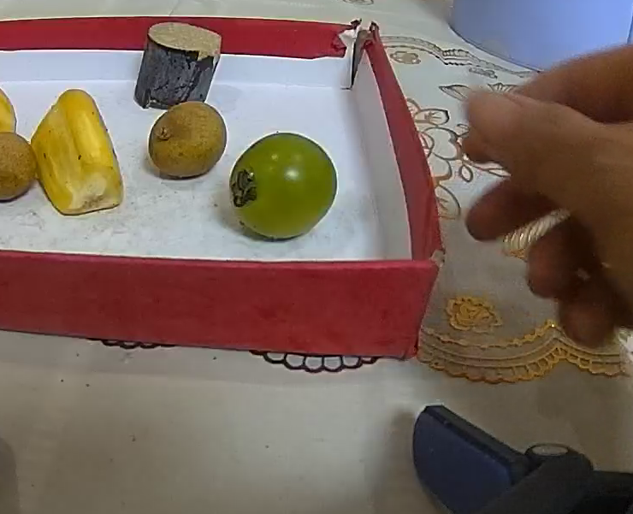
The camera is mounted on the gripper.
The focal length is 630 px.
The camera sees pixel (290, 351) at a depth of 175 mm.
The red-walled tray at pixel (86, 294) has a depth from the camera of 157 mm.
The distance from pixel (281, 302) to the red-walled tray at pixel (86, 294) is 50 mm.
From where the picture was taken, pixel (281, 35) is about 307 mm away.
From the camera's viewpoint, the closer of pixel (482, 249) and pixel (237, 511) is pixel (237, 511).
